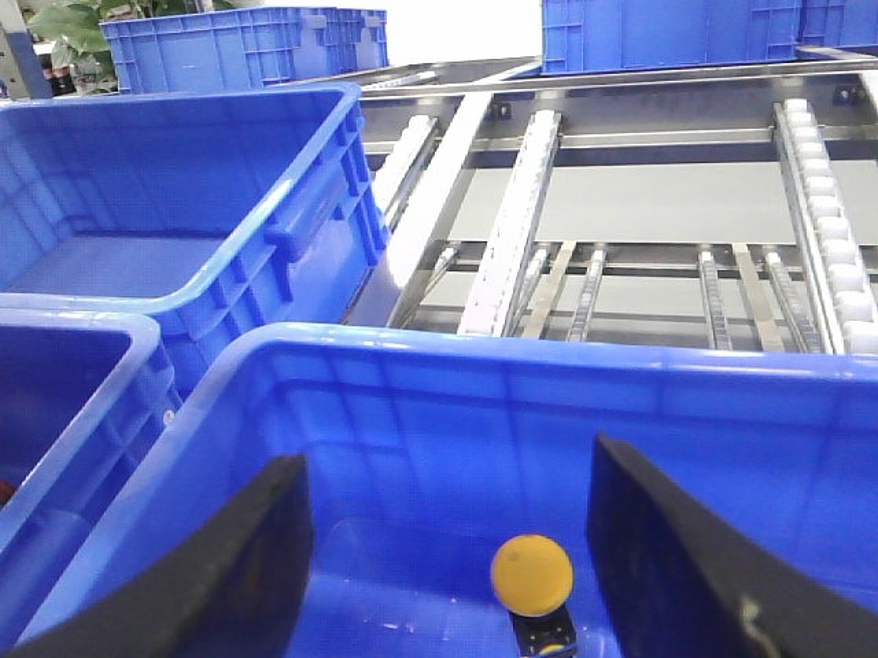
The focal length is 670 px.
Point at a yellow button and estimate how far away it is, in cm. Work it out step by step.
Position in the image: (531, 569)
Opposite edges: (491, 575), (572, 575)
Size in pixels = 572 - 491 = 81 px
True size: about 3.8 cm
Distance from the camera = focal length * true size / size in pixels = 670 * 3.8 / 81 = 31.4 cm
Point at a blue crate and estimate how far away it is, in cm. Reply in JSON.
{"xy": [446, 444], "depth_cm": 37.1}
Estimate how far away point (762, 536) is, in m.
0.35
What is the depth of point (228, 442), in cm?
33.7
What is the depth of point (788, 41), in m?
1.20
